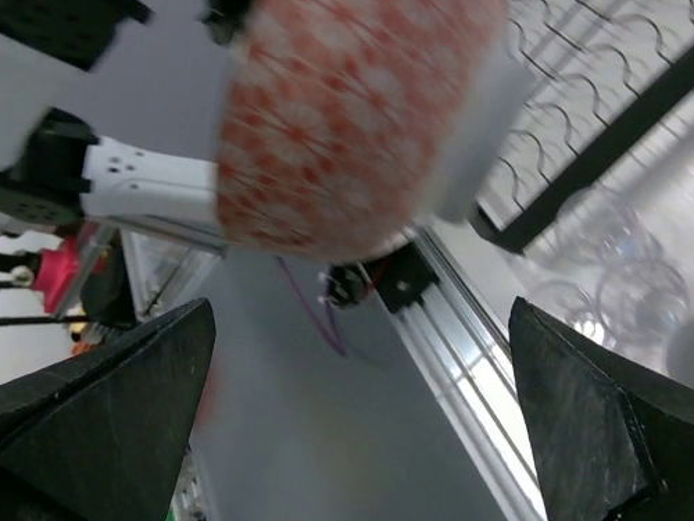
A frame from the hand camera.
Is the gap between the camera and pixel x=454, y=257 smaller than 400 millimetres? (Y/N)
N

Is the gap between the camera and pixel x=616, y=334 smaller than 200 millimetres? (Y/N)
N

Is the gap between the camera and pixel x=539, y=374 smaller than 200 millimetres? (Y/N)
Y

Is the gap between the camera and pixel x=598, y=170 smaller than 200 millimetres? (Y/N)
N

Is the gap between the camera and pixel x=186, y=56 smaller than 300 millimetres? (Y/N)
N

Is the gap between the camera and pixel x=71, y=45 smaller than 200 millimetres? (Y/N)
N

